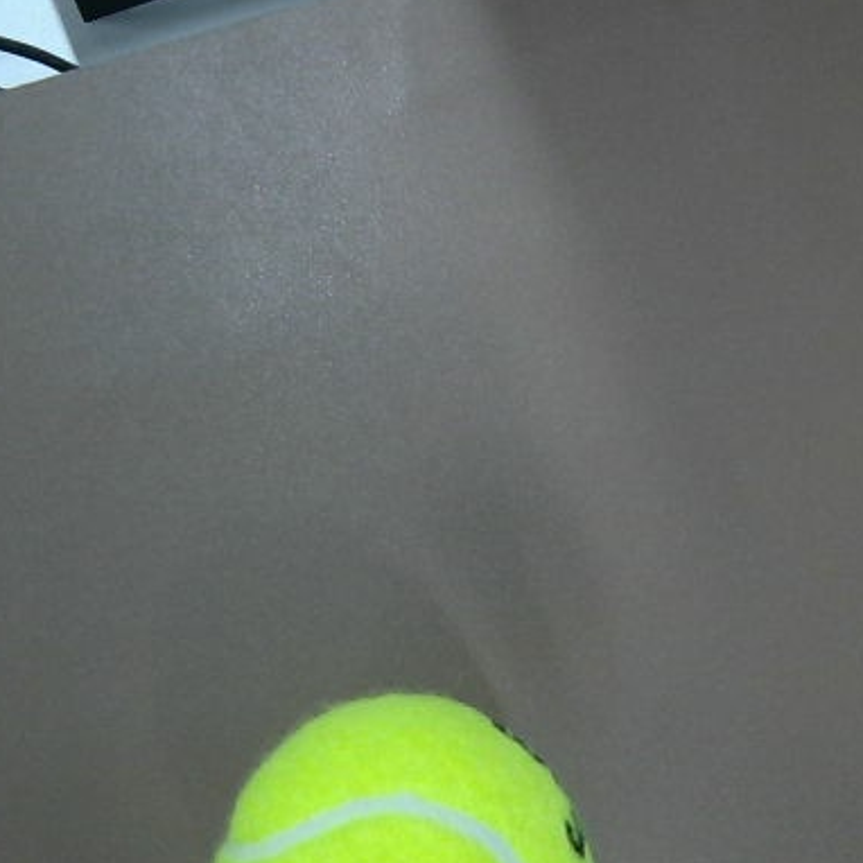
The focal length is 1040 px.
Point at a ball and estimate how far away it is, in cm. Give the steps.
Pixel: (403, 834)
Opposite edges: (229, 829), (581, 829)
Size in the image = 581 - 229 = 352 px
True size ≈ 6.0 cm
Distance = focal length * true size / size in the image = 1040 * 6.0 / 352 = 17.7 cm
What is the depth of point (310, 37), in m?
0.257
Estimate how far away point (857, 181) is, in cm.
26.1
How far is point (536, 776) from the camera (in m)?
0.177
